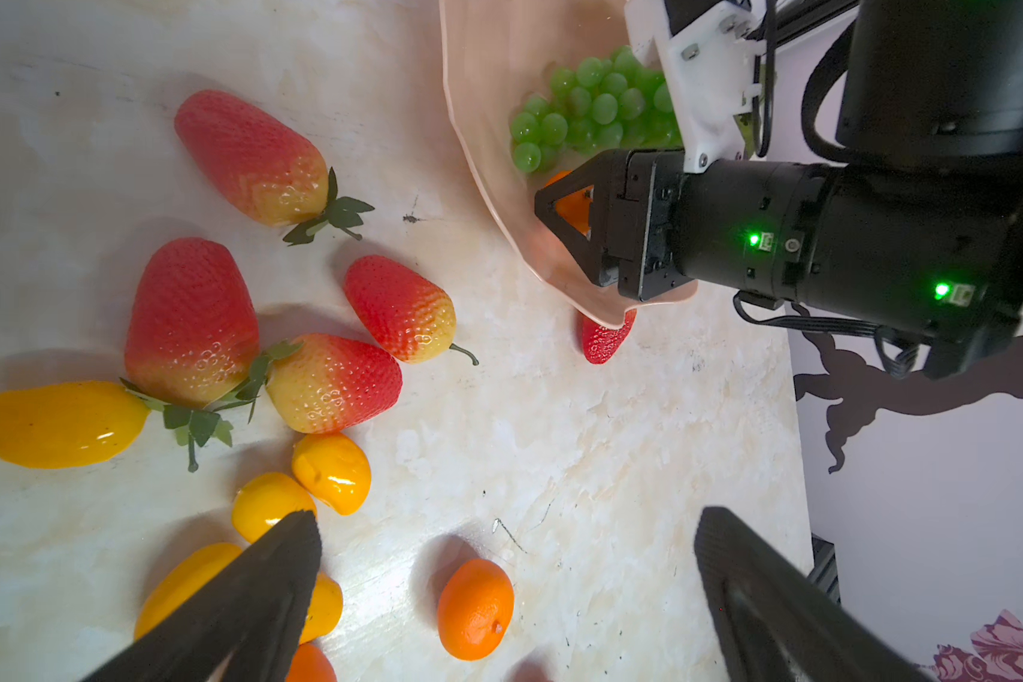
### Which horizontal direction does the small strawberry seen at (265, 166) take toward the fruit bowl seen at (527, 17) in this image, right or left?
Right

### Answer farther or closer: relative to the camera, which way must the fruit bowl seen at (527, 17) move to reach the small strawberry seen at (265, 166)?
Closer

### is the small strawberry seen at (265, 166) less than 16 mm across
No

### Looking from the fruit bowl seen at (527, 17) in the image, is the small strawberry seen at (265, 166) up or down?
Down

